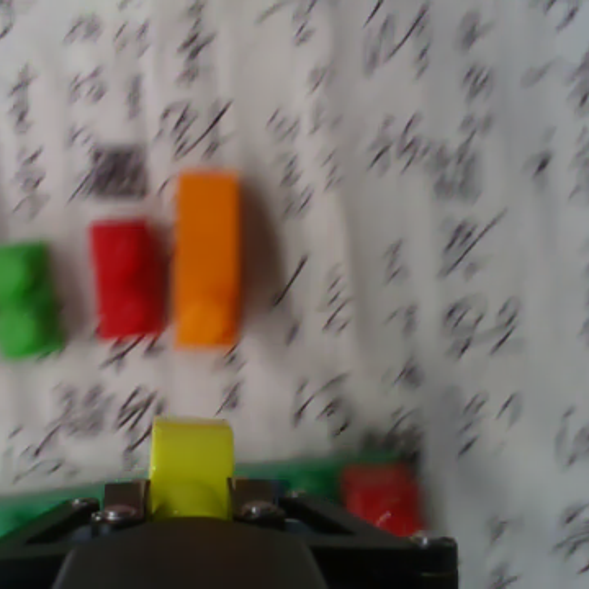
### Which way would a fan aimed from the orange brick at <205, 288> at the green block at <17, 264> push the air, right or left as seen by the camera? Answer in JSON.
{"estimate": "left"}

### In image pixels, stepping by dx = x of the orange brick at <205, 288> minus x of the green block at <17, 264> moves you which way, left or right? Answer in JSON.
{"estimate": "right"}

